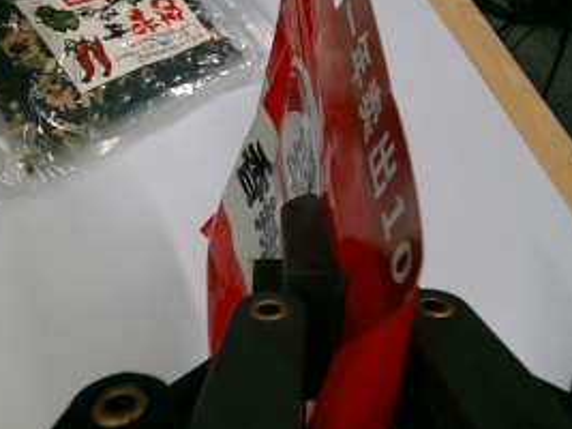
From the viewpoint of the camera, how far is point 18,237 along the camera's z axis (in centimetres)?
31.5

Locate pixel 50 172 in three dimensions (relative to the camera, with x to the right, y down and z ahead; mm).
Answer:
(-168, -30, 330)

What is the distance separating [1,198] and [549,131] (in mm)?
489

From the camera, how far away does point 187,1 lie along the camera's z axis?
0.404 metres

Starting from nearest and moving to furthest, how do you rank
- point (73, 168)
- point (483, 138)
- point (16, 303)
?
point (16, 303)
point (73, 168)
point (483, 138)

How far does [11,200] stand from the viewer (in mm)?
323

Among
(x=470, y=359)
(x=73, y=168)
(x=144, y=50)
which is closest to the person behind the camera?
(x=470, y=359)

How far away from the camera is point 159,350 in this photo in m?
0.305

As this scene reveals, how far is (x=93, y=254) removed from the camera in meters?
0.320

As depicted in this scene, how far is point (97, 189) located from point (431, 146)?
0.279 m

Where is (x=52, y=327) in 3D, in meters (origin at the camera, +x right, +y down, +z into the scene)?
(-0.149, 0.072, 0.298)

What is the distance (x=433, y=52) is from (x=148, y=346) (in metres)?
0.374

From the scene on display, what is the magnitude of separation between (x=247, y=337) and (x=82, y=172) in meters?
0.314

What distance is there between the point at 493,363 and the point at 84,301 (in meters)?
0.296

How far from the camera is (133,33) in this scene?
1.224 ft

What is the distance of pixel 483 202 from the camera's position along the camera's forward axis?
15.68 inches

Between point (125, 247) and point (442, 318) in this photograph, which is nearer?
point (442, 318)

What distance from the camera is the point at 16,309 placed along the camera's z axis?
0.977ft

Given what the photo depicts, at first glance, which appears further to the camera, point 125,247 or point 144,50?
point 144,50

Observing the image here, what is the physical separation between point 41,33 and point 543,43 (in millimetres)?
1613

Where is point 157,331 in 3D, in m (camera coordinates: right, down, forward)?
(-0.085, 0.077, 0.309)

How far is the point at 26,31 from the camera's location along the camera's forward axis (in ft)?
1.146

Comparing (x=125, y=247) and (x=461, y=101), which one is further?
(x=461, y=101)
